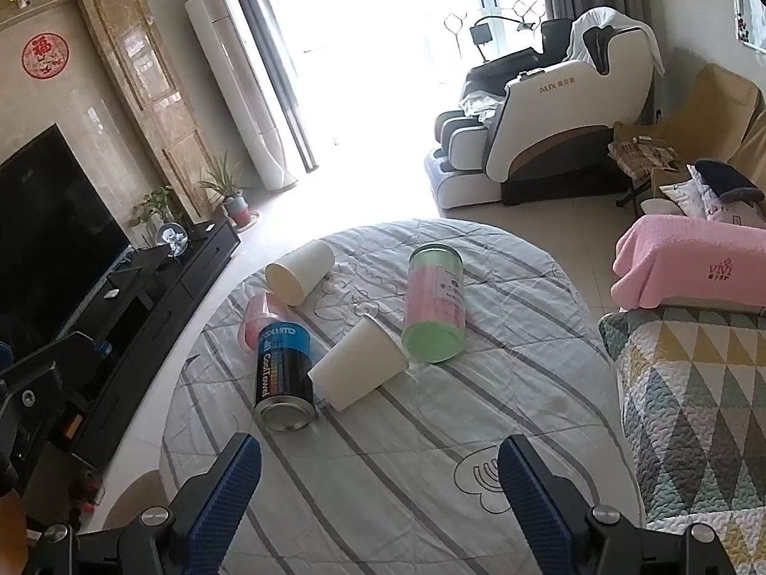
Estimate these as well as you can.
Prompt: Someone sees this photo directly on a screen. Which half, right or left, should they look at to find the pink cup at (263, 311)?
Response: left

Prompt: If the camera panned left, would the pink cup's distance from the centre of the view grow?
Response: no

